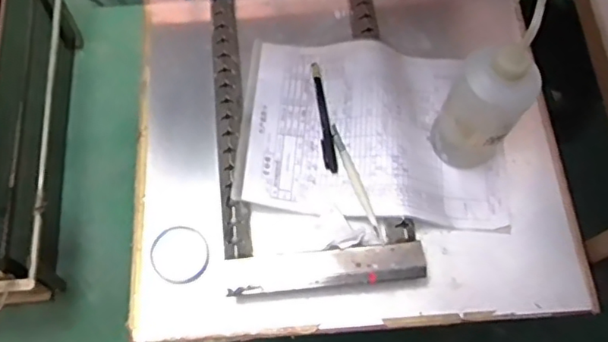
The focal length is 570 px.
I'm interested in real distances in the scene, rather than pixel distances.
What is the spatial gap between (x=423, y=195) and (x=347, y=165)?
3.38 inches

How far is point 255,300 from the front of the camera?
57.6cm

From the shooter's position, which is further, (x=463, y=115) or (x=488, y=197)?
(x=488, y=197)

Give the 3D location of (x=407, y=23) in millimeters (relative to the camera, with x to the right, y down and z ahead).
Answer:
(128, -181, 705)

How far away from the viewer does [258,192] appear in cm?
59.6

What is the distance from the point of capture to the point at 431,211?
604 millimetres

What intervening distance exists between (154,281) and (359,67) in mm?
323

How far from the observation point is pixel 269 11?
71.5 cm

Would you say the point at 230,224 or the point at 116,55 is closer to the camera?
the point at 230,224

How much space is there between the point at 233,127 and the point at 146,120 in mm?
105

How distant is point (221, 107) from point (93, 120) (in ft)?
2.125

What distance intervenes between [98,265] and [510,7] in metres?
0.840

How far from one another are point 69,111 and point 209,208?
0.719 m

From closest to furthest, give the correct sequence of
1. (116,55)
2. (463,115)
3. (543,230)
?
(463,115) → (543,230) → (116,55)

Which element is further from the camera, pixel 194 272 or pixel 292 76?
pixel 292 76

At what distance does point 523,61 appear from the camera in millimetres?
491

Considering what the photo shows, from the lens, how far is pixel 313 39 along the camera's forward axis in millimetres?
705

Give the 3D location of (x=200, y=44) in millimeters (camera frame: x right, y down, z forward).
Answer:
(-123, -151, 686)

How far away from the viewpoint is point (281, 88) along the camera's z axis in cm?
66.1

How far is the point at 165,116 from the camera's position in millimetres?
650

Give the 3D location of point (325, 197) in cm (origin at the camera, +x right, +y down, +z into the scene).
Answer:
(2.2, 2.8, 60.7)

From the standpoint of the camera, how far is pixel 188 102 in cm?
66.7

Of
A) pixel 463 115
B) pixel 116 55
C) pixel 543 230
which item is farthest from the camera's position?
pixel 116 55
